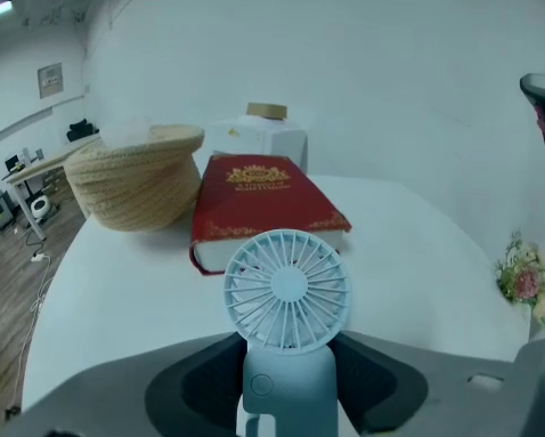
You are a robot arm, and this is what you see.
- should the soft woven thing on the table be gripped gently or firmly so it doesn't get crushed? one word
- gently
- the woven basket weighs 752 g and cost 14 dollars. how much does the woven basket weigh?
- 752 g
- Please tell me the depth of the small light-blue hand fan at (285, 292) as seen from the camera. Tell me briefly.
- About 8.3 centimeters.
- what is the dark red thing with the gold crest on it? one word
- book
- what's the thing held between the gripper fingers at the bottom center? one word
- fan
